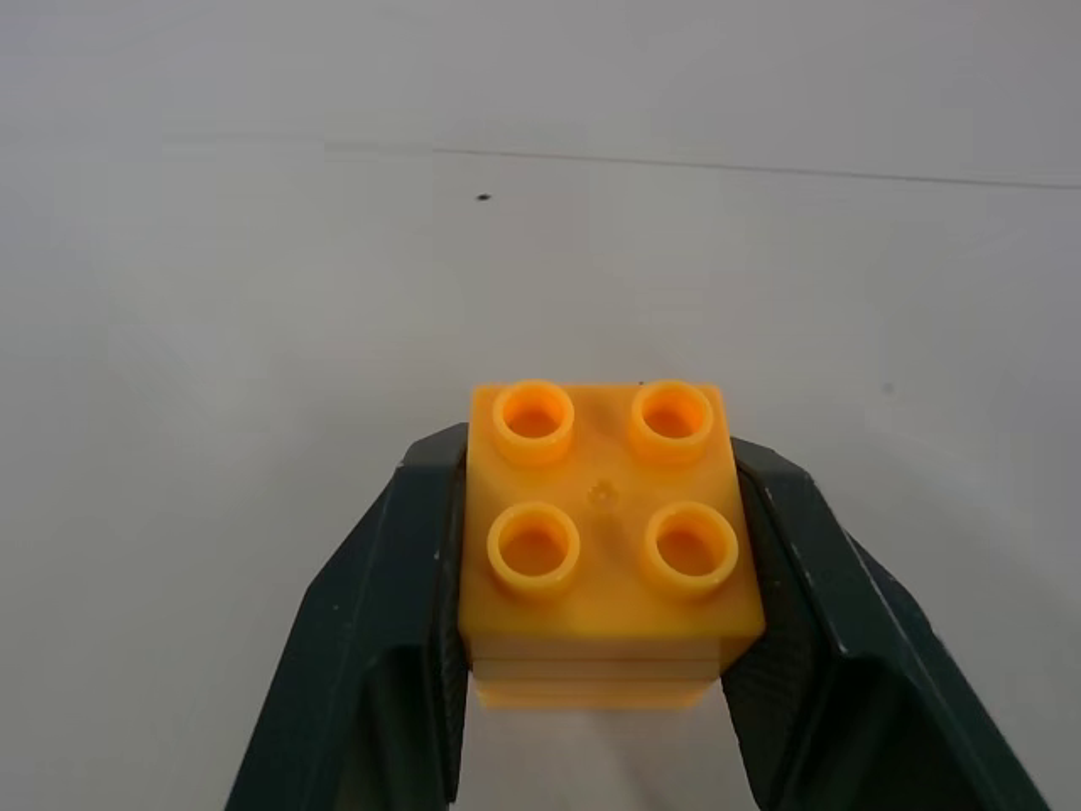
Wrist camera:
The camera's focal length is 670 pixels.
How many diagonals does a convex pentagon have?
Five diagonals.
What's the z-distance of the orange-yellow cube at (603, 544) from the camera? (Unit: centimetres)
around 7.4 cm
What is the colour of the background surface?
The background surface is pale grey.
Let's figure out how wide the orange-yellow cube at (603, 544) is. (Unit: centimetres)
around 3.1 cm
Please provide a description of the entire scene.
A yellow-orange toy brick with four hollow studs on top is held between two dark gripper fingers that extend from the bottom of the view. Behind it is a plain, pale surface marked by a thin line and a small dark spot near the top. The scene is otherwise uncluttered.
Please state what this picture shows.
The picture shows a yellow-orange toy building brick with four round studs held between two dark gripper fingers.
